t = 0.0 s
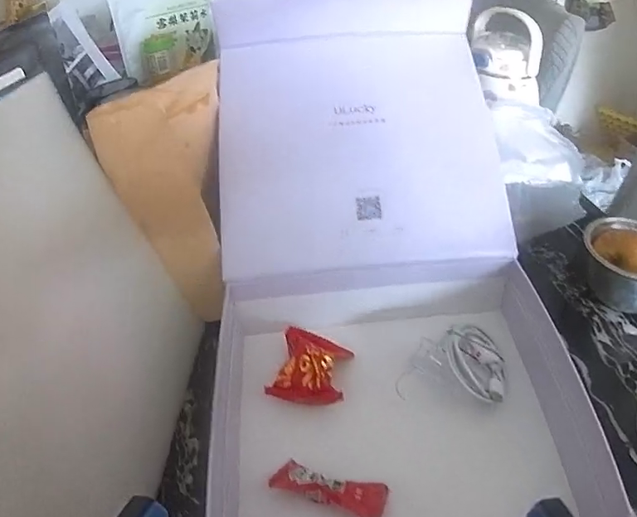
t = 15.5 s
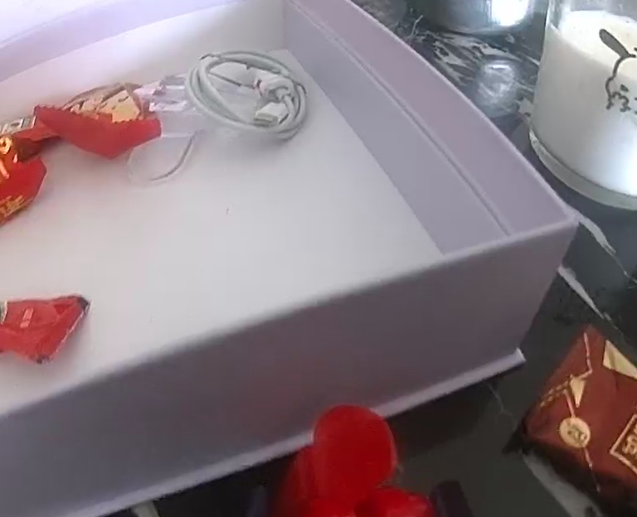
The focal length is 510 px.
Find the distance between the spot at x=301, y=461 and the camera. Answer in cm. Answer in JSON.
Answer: {"result_cm": 10.5}
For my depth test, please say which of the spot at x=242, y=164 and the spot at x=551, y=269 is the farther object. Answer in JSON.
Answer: {"result": "spot at x=242, y=164"}
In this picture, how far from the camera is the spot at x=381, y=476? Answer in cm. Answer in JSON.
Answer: {"result_cm": 9.9}
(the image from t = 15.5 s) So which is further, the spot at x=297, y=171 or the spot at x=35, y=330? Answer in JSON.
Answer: {"result": "spot at x=297, y=171"}
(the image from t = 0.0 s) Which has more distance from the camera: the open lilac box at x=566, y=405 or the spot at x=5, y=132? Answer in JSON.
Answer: {"result": "open lilac box at x=566, y=405"}
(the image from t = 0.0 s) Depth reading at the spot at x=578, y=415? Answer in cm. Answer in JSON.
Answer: {"result_cm": 27.2}
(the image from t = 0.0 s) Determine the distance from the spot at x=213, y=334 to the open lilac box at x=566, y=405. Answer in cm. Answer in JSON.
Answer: {"result_cm": 28.0}
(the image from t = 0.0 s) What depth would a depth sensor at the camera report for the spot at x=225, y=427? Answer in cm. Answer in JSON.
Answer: {"result_cm": 29.7}
